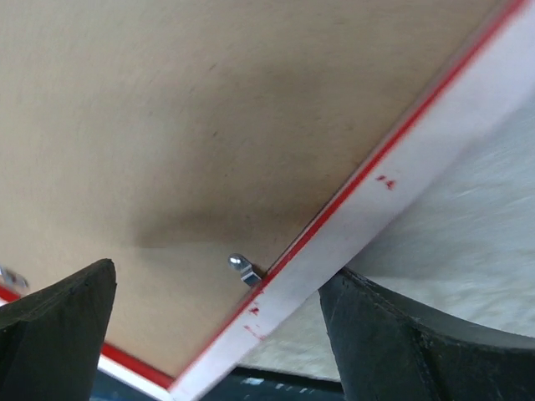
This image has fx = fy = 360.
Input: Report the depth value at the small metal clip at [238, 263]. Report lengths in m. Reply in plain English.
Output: It's about 0.160 m away.
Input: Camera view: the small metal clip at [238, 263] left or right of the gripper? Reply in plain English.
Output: Looks like right.
